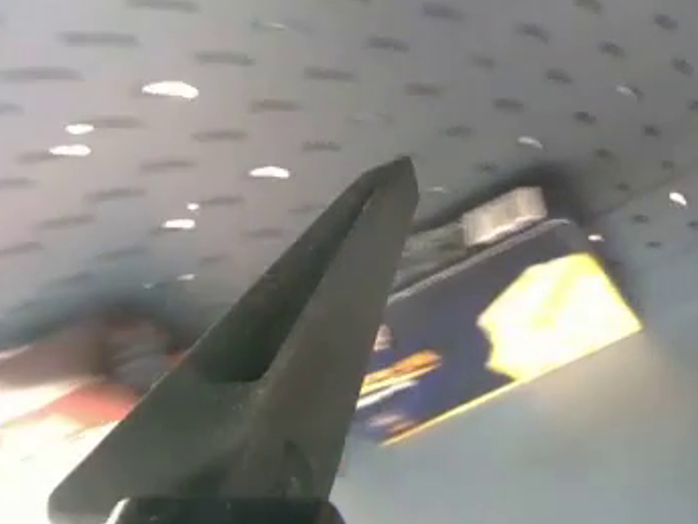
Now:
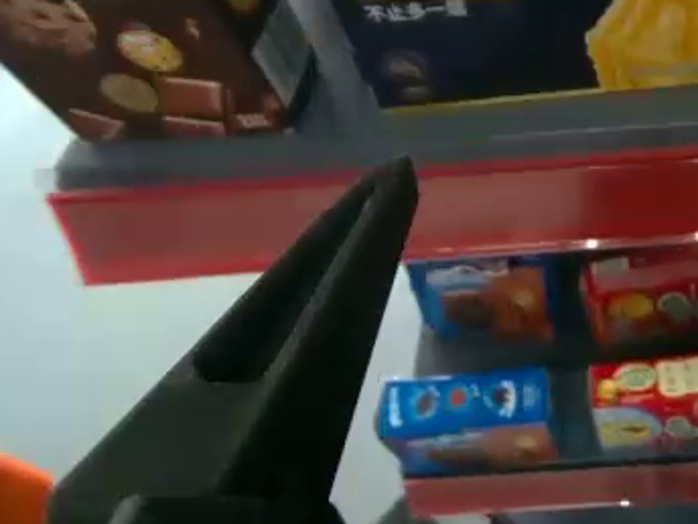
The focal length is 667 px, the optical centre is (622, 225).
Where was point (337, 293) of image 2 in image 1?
on the gripper
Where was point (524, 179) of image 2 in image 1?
out of view
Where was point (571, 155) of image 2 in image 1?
out of view
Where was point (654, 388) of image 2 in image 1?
out of view
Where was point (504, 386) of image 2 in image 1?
out of view
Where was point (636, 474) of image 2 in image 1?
out of view
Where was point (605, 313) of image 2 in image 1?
out of view
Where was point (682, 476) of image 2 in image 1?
out of view
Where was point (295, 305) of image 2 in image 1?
on the gripper
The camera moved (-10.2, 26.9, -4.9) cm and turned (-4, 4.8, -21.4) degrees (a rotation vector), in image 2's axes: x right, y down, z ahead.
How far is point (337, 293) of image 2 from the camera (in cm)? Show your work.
In image 1: it moves with the camera, so can't triangulate
Depth ≈ 9.4 cm
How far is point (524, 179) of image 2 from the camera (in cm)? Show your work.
In image 1: out of view, so can't triangulate
Depth ≈ 19.3 cm
